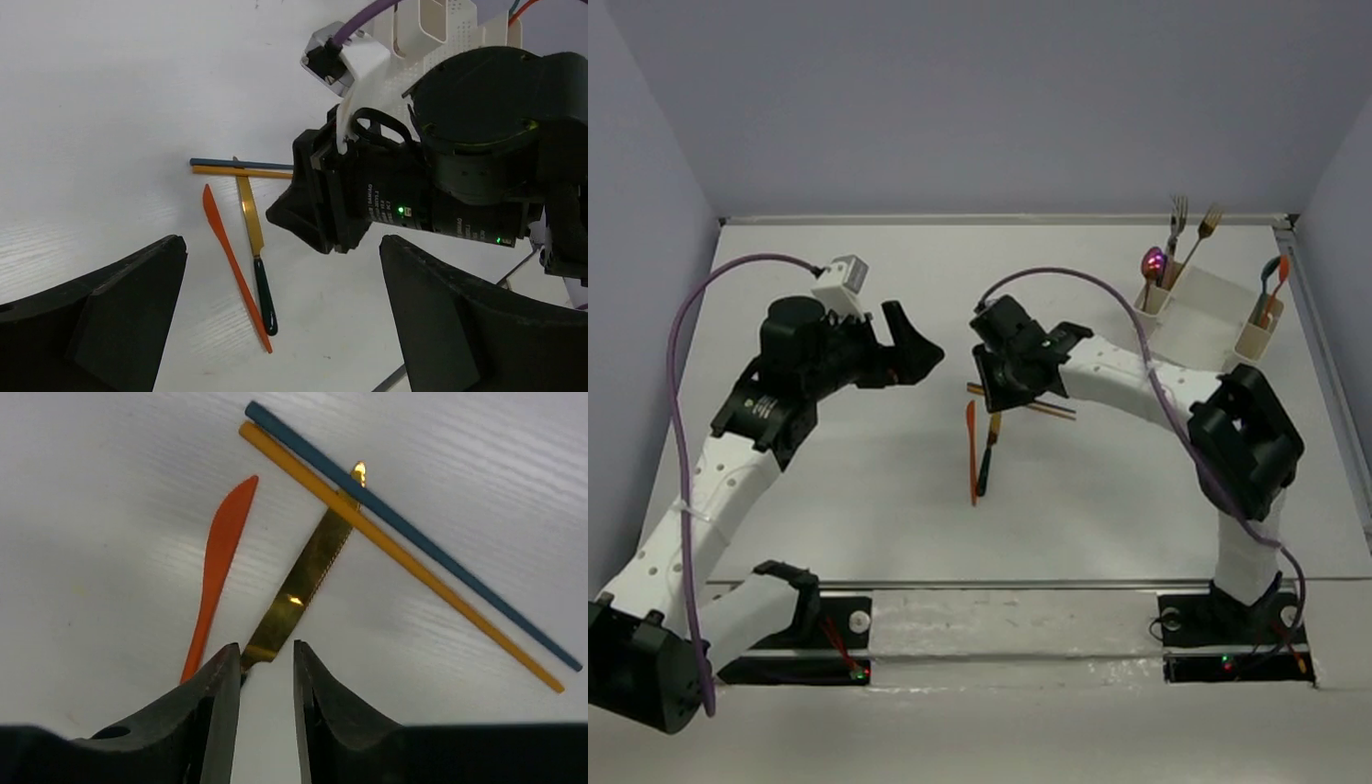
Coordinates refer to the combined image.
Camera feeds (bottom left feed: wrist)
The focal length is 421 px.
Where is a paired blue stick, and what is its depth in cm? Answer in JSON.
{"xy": [438, 557], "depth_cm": 18.4}
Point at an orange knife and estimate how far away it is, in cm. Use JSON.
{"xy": [218, 567], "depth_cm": 20.4}
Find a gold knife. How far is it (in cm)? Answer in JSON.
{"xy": [305, 578], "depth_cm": 19.8}
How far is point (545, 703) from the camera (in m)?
0.202
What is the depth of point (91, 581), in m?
0.218
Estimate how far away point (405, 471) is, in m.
0.176
